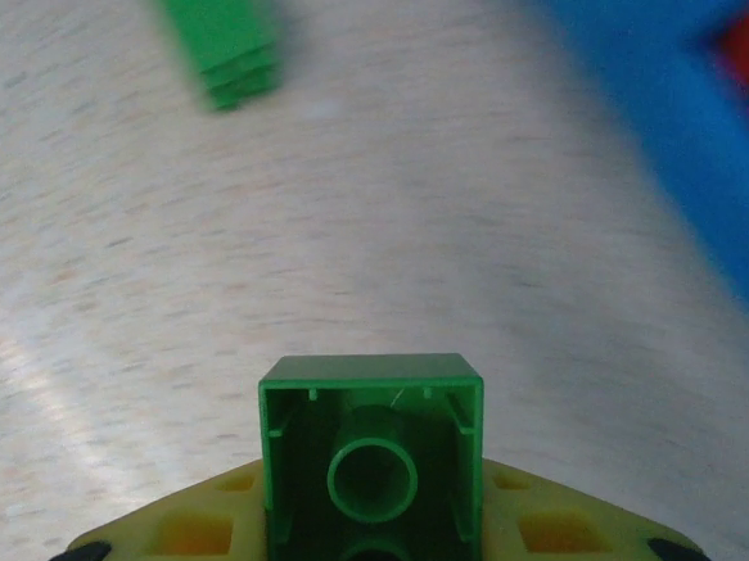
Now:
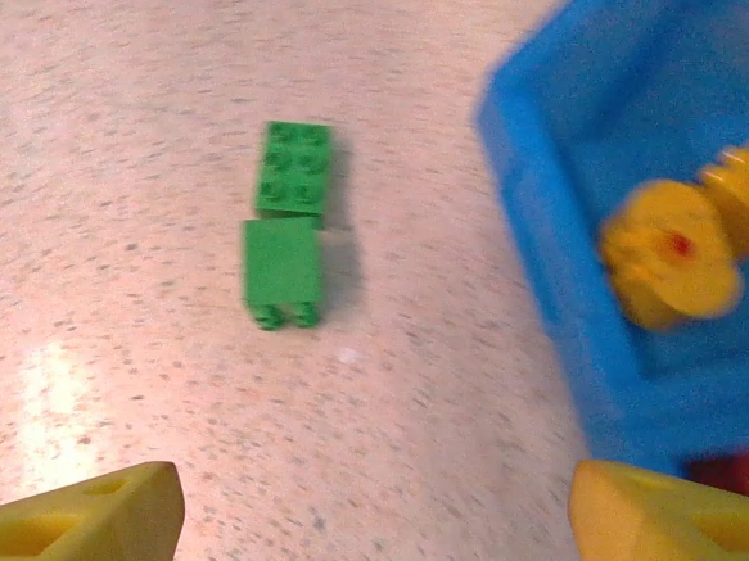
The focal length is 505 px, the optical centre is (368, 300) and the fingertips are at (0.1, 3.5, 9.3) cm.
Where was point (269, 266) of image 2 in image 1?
[201, 20]
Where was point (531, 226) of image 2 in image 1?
out of view
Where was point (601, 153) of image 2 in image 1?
out of view
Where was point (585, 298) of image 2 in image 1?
out of view
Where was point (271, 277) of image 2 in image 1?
[209, 31]
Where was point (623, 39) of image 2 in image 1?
out of view
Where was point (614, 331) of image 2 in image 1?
out of view
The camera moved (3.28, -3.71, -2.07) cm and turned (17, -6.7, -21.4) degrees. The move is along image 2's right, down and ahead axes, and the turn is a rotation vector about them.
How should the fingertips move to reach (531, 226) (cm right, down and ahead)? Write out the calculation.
Same point in image 1: out of view, so can't triangulate
Estimated depth ≈ 21.3 cm
Right of the camera = (x - centre x) · depth / focal length = (531 - 368) · 21.3 / 505 = 6.9 cm
Down from the camera = (y - centre y) · depth / focal length = (226 - 300) · 21.3 / 505 = -3.1 cm
From the fingertips = (right, down, depth) - fingertips = (6.9, -3.1, 21.3) - (0.1, 3.5, 9.3) = (6.8, -6.6, 12.0) cm
Would closing now pinch that exact spot? no
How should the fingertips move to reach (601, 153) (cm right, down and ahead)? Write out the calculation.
Same point in image 1: out of view, so can't triangulate
Estimated depth ≈ 26.5 cm
Right of the camera ≈ 12.4 cm
Down from the camera ≈ -7.8 cm
From the fingertips = (right, down, depth) - fingertips = (12.4, -7.8, 26.5) - (0.1, 3.5, 9.3) = (12.3, -11.3, 17.2) cm
Would closing now pinch that exact spot? no
